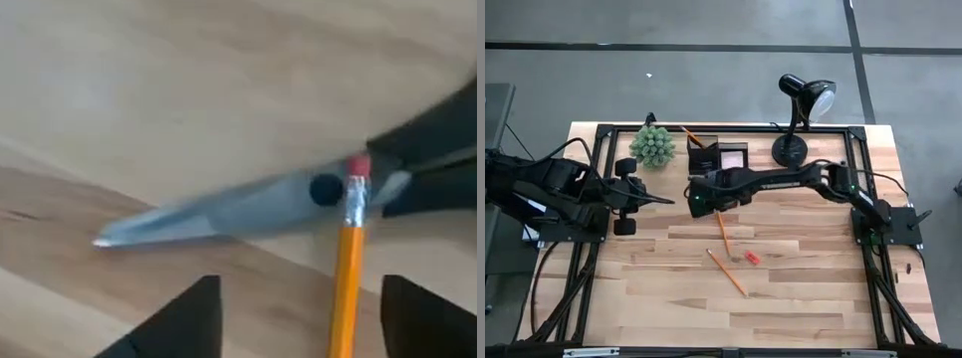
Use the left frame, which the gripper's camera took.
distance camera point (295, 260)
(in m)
0.152 m
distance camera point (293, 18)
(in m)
0.146 m
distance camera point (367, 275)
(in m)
0.147 m
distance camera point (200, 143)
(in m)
0.156 m
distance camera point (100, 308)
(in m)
0.169 m
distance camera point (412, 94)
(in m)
0.140 m
